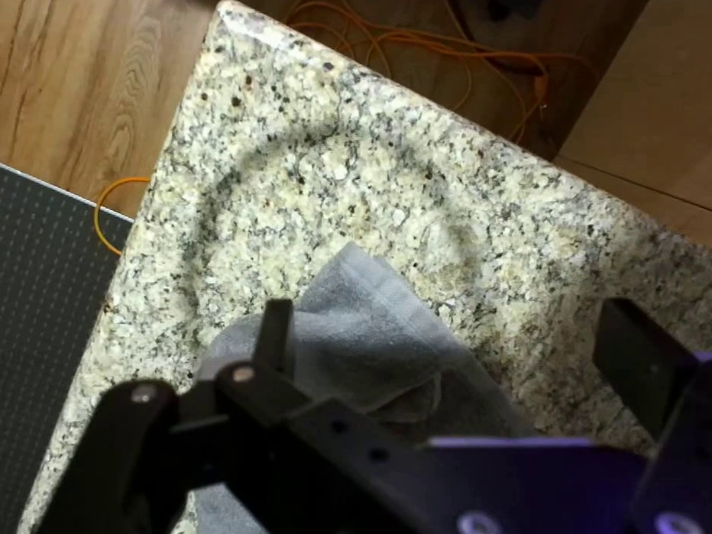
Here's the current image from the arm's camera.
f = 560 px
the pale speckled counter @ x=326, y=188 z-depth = 17.0 in.
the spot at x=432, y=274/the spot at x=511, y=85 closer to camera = The spot at x=432, y=274.
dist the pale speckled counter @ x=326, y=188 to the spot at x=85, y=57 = 39.4 in.
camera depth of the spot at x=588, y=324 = 18.4 in.
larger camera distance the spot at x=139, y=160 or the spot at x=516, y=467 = The spot at x=139, y=160.
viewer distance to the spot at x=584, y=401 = 19.1 in.
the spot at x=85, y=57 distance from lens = 46.2 in.
